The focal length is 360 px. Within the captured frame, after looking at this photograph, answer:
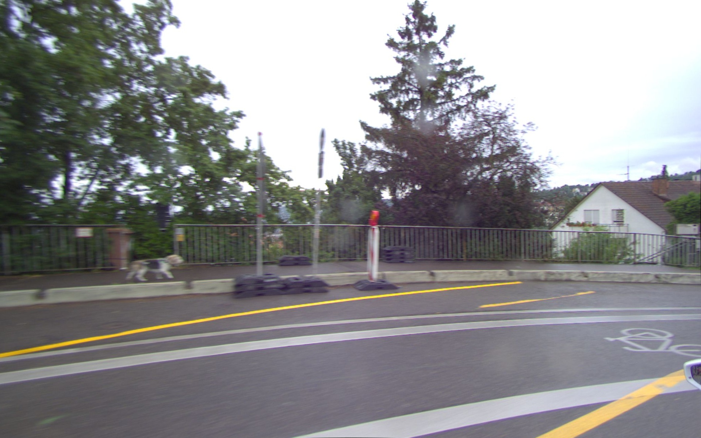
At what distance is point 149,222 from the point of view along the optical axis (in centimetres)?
953

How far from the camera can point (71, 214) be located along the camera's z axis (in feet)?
25.8

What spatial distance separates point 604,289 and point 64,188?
1417 centimetres

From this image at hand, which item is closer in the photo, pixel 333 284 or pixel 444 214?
pixel 333 284

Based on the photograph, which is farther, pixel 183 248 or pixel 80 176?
pixel 80 176

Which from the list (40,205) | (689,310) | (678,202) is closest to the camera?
(689,310)

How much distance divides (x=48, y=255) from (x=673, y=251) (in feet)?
64.4

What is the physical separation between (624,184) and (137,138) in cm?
3984

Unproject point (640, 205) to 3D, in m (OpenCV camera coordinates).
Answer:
(24.90, -1.36, 31.11)

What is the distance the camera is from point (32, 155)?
23.3 feet

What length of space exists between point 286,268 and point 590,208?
36837 millimetres

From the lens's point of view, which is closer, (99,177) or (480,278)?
(480,278)

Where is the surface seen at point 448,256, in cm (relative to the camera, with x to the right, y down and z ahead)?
(286, 102, 1085)

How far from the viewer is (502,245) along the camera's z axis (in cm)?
1189

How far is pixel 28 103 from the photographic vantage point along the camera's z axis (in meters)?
6.93

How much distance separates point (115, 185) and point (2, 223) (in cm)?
344

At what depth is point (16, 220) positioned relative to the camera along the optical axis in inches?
293

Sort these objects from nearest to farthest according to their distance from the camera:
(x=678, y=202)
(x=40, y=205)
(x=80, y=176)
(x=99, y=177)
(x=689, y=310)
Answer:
(x=689, y=310)
(x=40, y=205)
(x=99, y=177)
(x=80, y=176)
(x=678, y=202)

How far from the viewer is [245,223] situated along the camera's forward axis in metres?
10.4

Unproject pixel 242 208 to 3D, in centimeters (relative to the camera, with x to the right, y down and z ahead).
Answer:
(-317, -36, 1033)

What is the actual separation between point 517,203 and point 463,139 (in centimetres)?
279

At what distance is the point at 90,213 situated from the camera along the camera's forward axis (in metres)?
8.60

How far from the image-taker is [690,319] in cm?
553
